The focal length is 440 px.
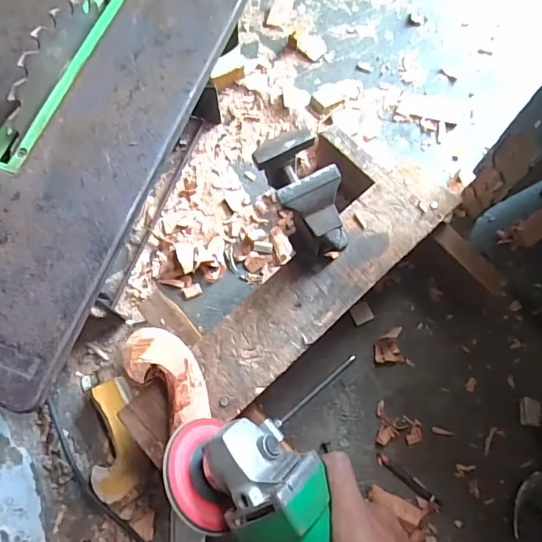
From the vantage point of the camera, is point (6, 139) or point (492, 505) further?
point (492, 505)

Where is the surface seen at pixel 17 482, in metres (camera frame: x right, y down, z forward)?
(-0.280, 0.234, 0.488)

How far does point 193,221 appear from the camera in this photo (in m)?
0.585

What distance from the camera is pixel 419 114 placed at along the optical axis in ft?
2.053

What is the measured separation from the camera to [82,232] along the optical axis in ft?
1.085

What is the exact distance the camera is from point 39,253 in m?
0.324

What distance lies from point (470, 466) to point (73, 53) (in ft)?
1.882

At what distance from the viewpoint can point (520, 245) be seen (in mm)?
562

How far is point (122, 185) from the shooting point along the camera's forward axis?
1.123ft

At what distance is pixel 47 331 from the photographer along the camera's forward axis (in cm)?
30.8

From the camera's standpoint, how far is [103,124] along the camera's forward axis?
14.10 inches

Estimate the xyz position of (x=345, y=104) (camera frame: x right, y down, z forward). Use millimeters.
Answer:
(107, -239, 631)

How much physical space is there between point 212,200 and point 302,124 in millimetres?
168

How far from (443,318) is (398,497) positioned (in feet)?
0.700

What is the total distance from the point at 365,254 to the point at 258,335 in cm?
13.9

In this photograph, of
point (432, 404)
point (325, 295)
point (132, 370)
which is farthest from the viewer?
point (432, 404)

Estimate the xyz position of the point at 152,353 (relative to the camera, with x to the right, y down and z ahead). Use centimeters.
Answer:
(-10.9, 7.6, 40.5)

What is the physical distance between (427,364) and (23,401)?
42.6cm

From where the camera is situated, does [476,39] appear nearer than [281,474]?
No

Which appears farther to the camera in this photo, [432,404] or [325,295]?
[432,404]

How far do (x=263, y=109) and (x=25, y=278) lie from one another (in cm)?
42.7

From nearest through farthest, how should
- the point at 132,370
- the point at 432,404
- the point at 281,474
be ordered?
the point at 281,474 < the point at 132,370 < the point at 432,404

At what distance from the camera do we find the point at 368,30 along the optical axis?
0.672 metres
